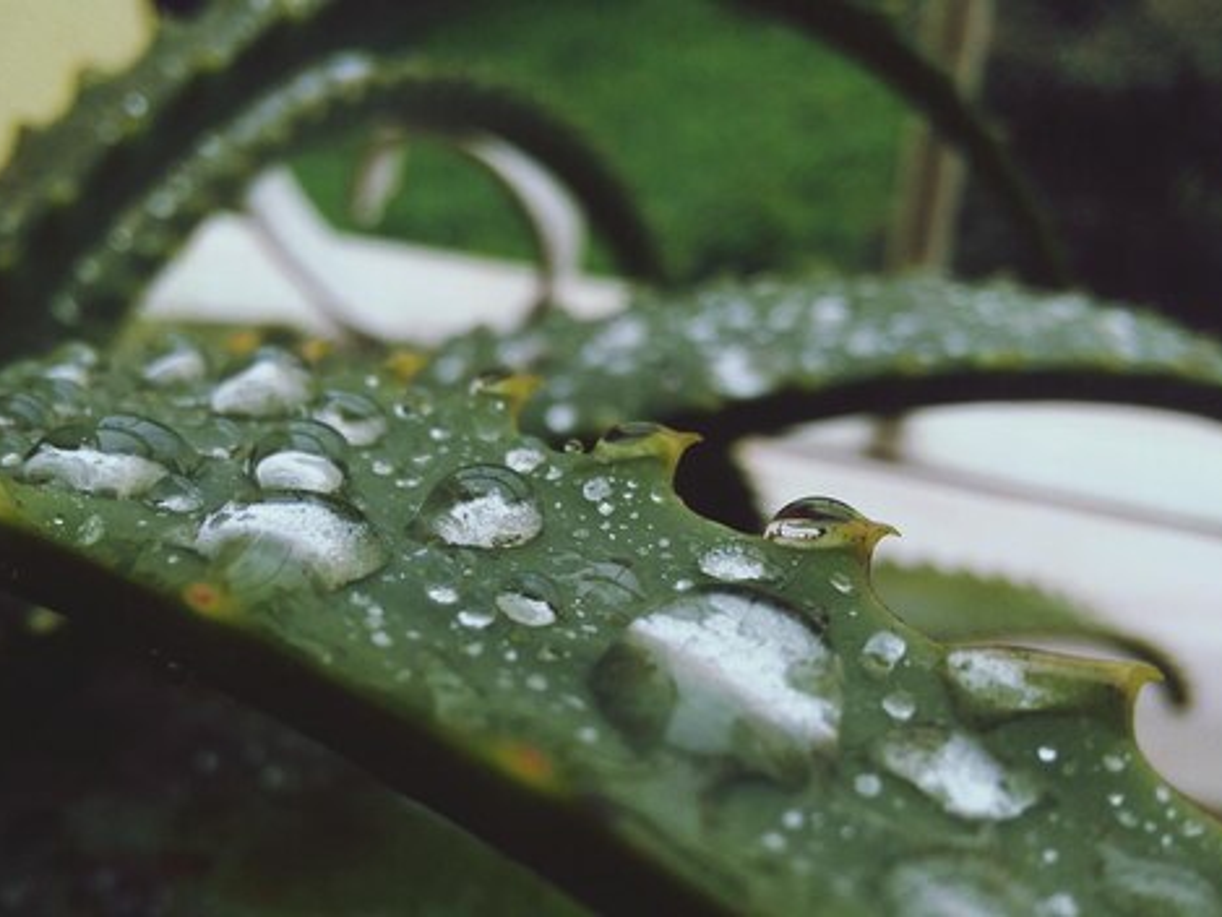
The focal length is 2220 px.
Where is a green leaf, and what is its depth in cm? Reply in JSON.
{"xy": [1009, 616], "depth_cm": 20.1}
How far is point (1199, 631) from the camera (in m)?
0.277
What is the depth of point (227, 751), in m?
0.177
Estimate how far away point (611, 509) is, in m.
0.120
